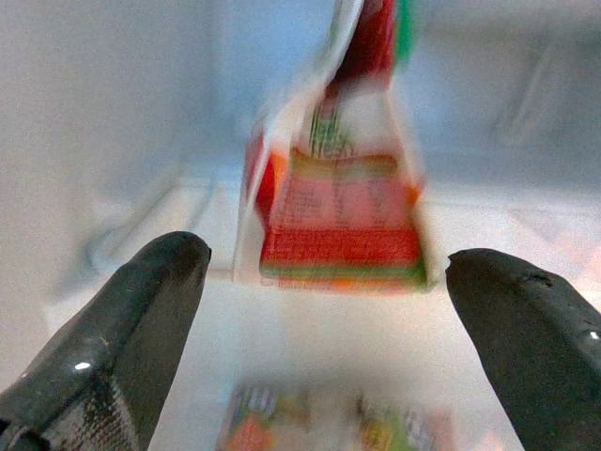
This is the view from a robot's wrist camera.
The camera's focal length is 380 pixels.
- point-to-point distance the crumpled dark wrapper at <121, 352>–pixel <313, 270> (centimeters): no crumpled dark wrapper visible
